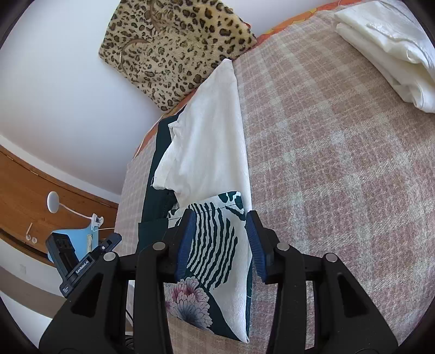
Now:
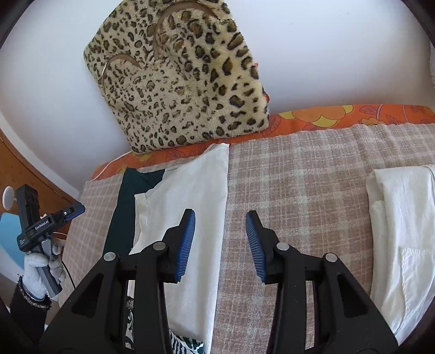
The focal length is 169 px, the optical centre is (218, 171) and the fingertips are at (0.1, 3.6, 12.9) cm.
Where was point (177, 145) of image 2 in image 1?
[196, 84]
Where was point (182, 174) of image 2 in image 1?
[200, 90]
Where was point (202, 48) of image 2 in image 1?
[187, 10]
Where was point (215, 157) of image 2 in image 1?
[222, 67]
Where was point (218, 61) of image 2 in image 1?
[201, 12]
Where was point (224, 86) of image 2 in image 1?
[212, 25]
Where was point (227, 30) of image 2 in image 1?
out of view
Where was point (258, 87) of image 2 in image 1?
[235, 18]
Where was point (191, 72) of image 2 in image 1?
[186, 28]
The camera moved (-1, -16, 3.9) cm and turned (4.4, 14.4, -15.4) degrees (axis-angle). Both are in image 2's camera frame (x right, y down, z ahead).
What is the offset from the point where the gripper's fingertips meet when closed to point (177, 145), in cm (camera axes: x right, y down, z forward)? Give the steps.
Match in image 1: (196, 84)
Lens distortion: too large to triangulate
Depth ≈ 35.1 cm
Right of the camera ≈ -8.6 cm
Down from the camera ≈ -5.7 cm
From the fingertips = (right, down, depth) − fingertips = (-8.6, -5.7, 35.1) − (0.1, 3.6, 12.9) = (-8.7, -9.3, 22.2) cm
Between the fingers? no
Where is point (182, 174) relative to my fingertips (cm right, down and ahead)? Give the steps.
Match in image 1: (200, 90)
Lens distortion: too large to triangulate
Depth ≈ 26.7 cm
Right of the camera = (x − centre x) × depth ÷ focal length = (182 − 218) × 26.7 ÷ 169 = -5.7 cm
Down from the camera = (y − centre y) × depth ÷ focal length = (174 − 171) × 26.7 ÷ 169 = 0.5 cm
From the fingertips = (right, down, depth) − fingertips = (-5.7, 0.5, 26.7) − (0.1, 3.6, 12.9) = (-5.8, -3.1, 13.8) cm
Between the fingers? no
